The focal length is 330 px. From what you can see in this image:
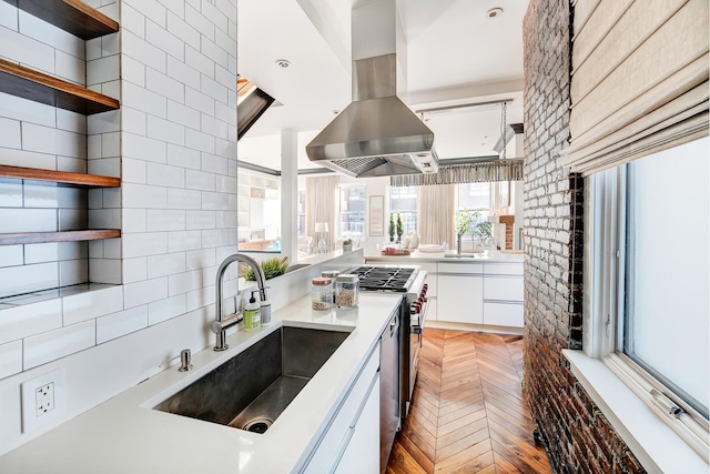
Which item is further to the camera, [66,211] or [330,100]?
[330,100]

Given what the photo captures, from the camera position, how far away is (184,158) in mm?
1198

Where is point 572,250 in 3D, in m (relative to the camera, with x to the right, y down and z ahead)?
(0.99, 0.06, 1.49)

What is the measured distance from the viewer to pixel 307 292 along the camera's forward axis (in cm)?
220

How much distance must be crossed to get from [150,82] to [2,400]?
932 mm

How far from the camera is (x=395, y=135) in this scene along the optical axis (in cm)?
196

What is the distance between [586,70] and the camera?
134cm

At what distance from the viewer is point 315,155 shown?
7.04 ft

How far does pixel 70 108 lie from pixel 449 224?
805 cm

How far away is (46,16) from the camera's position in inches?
34.9

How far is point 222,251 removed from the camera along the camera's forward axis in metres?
1.39

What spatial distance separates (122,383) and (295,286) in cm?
113

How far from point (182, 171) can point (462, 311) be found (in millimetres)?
3521

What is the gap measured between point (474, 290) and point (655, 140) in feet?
10.3

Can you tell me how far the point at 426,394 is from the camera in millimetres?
2561

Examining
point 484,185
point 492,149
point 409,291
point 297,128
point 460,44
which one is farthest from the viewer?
point 484,185

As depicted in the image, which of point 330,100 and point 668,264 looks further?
point 330,100

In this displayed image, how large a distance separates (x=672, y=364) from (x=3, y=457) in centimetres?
181

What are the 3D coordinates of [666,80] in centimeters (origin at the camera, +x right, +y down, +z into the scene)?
(80, -40, 85)

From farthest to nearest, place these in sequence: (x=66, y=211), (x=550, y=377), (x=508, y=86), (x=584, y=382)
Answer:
(x=508, y=86) > (x=550, y=377) > (x=584, y=382) > (x=66, y=211)

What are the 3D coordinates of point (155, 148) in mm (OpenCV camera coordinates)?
(-659, -294, 1091)

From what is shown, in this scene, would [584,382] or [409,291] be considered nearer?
[584,382]

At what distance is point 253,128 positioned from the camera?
433 centimetres
